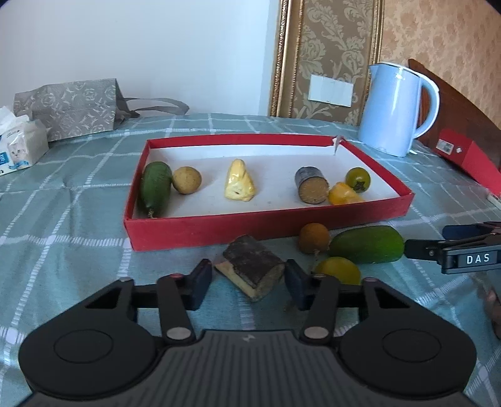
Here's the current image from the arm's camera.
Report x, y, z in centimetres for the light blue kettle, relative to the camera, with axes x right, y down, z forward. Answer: (35.2, -23.4, 46.7)
